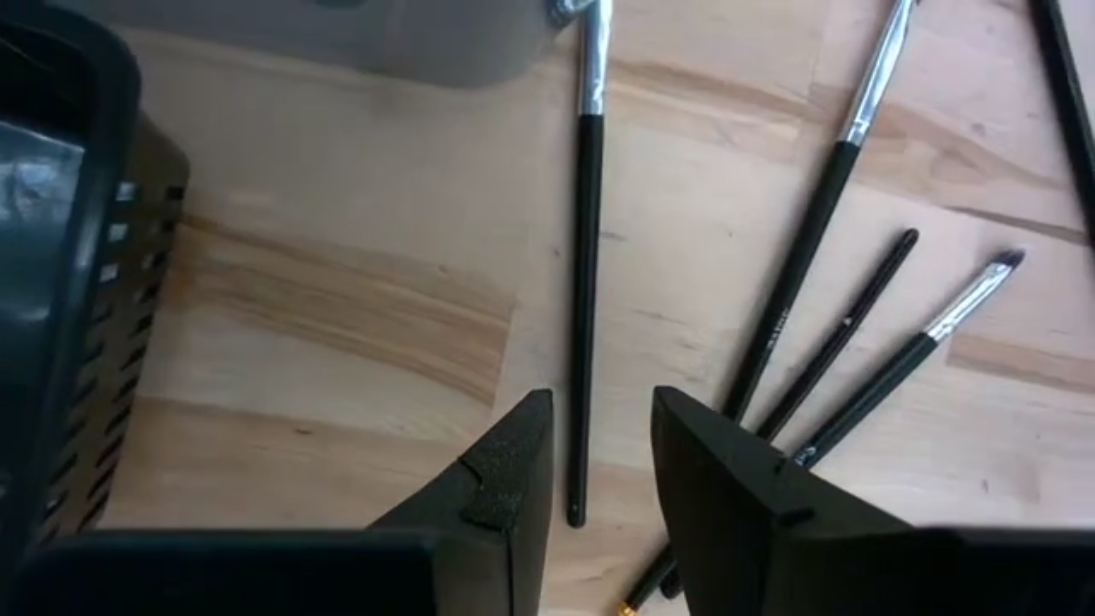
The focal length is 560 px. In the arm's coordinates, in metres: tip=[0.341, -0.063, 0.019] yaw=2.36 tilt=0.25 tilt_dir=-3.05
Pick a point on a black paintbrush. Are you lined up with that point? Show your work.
Black paintbrush: pixel (585, 276)
Where the gripper would land: (572, 367)
Offset right in the image: about 0.004 m
Offset up in the image: about 0.023 m
Image right, in the arm's axes = (cos(yaw), sin(yaw)) = (cos(2.36), sin(2.36)) = (-0.710, 0.704)
Image up, in the arm's axes = (-sin(yaw), cos(yaw)) = (-0.704, -0.710)
Move = offset right * image right + offset up * image up = 0.004 * (-0.710, 0.704) + 0.023 * (-0.704, -0.710) = (-0.019, -0.014) m
Goal = tip + move = (0.341, -0.063) + (-0.019, -0.014) = (0.322, -0.077) m
Distance to move = sqrt((-0.019)^2 + (-0.014)^2) = 0.024 m
Lined up (within 0.02 m)? 0.024 >= 0.02, so no
